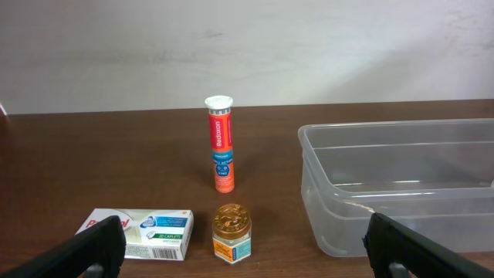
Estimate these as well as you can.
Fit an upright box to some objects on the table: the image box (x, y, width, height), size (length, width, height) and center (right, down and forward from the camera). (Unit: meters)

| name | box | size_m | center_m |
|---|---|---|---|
| small jar with lid | [213, 204, 39, 60] | [0.037, 0.034, 0.052] | [-0.015, 0.103, 0.259] |

